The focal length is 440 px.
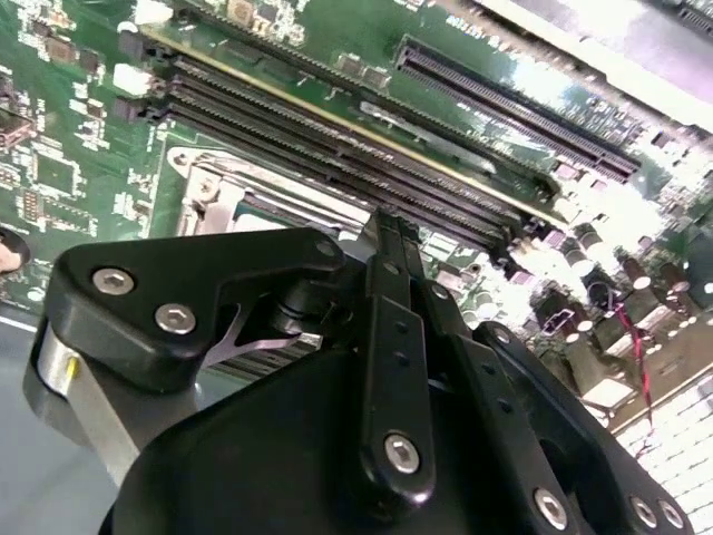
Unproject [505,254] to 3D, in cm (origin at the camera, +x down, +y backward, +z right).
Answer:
(-0.4, -16.9, 5.7)

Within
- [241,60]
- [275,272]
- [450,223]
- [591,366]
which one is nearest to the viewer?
[275,272]

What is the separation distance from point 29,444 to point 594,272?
248 millimetres

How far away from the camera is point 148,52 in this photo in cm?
13.0

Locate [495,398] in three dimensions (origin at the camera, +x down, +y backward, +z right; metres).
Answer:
(0.025, -0.082, 0.026)

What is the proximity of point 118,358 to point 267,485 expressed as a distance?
0.103ft

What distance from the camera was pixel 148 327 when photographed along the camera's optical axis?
6.8 cm

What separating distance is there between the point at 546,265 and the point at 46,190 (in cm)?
20.8

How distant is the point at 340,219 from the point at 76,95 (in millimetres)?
103

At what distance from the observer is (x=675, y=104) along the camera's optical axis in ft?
0.25

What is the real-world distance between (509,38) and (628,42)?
0.02 meters

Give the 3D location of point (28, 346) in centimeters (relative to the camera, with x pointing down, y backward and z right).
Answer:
(3.9, -21.2, -15.8)

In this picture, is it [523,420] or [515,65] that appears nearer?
[523,420]

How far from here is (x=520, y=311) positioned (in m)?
0.20

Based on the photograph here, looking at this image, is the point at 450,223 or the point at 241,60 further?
the point at 450,223

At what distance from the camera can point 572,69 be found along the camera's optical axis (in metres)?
0.08

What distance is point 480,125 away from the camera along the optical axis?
5.95 inches

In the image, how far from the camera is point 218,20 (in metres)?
0.14

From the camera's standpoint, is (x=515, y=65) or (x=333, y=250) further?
(x=515, y=65)

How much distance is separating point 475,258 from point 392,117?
75 millimetres

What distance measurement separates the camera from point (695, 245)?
172mm

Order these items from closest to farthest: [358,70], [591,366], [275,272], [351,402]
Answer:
[351,402], [275,272], [358,70], [591,366]

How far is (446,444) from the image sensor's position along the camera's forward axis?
0.253 feet
